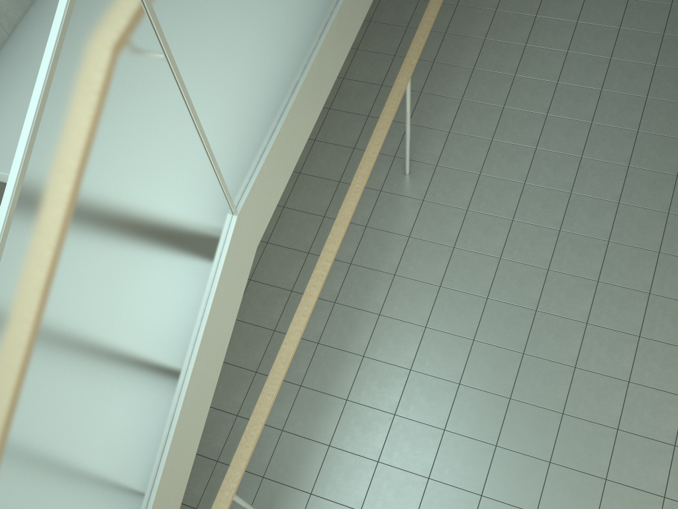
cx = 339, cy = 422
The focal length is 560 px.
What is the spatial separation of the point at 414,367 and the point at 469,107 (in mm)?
2197

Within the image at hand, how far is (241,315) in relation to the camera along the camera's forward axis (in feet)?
12.8

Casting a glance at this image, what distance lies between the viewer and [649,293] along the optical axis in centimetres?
362

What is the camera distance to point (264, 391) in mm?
2755

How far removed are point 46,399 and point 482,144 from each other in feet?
12.4

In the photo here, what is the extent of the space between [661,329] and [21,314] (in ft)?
11.7

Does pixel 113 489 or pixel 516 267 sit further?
pixel 516 267

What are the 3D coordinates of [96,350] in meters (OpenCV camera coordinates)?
(-0.70, -0.21, 1.62)

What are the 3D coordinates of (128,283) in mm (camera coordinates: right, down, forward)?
(-626, -412, 1669)

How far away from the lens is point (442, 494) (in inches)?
132

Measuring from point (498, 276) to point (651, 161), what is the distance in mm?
1408

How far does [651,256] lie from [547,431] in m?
1.43

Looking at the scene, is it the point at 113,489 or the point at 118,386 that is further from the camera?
the point at 113,489

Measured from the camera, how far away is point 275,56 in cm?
208

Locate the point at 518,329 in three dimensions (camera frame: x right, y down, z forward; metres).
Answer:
(1.16, -0.61, 3.64)

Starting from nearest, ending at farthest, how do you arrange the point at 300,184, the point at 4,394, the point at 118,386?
1. the point at 4,394
2. the point at 118,386
3. the point at 300,184

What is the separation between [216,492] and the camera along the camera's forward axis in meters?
3.51

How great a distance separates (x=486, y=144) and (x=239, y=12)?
9.33 ft

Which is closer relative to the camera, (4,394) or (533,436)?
(4,394)

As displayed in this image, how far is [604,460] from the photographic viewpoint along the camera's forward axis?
130 inches

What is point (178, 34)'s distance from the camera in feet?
5.10

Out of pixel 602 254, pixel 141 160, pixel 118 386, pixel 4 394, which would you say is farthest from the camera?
pixel 602 254

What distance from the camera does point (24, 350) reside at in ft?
4.50
